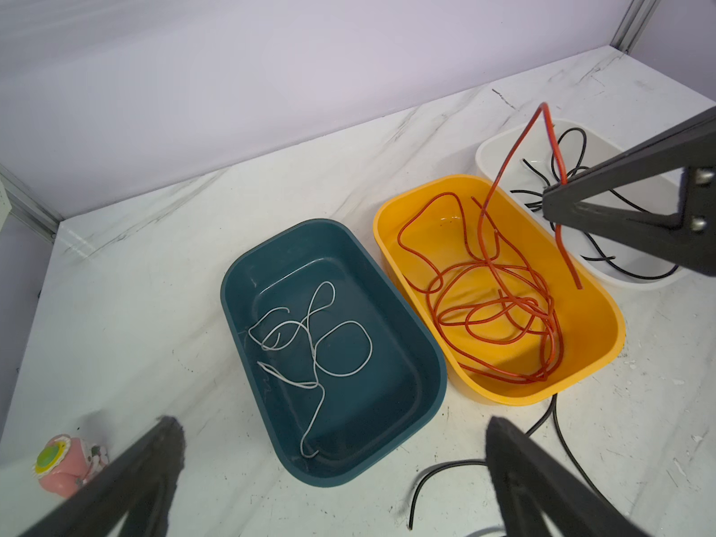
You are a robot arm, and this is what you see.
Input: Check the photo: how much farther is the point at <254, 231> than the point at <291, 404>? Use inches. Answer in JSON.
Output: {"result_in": 5.3}
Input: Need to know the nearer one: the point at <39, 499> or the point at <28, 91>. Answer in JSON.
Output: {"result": "point at <39, 499>"}
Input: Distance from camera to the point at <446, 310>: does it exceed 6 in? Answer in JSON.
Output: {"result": true}
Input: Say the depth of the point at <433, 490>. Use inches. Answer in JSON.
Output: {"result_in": 11.0}
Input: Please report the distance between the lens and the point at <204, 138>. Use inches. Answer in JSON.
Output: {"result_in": 20.4}
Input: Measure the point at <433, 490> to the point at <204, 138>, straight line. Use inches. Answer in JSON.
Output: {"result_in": 22.9}
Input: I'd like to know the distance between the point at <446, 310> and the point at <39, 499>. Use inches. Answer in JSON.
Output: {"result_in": 18.5}
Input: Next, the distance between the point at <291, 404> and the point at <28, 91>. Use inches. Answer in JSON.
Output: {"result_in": 21.2}
